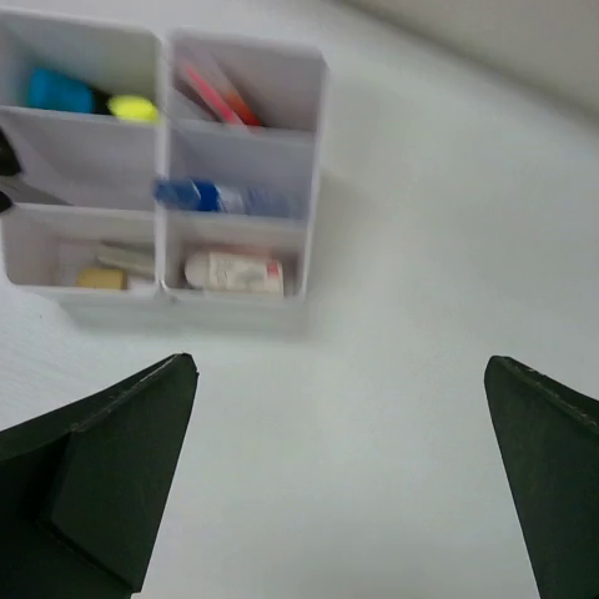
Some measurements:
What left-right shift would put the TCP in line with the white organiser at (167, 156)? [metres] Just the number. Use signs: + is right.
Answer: -0.104
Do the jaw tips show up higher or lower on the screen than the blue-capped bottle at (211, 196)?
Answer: Lower
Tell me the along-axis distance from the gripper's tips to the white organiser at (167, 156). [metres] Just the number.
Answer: 0.176
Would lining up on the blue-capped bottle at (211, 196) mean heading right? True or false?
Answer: False
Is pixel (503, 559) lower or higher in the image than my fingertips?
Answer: Lower
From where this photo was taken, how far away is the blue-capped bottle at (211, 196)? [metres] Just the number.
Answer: 0.321
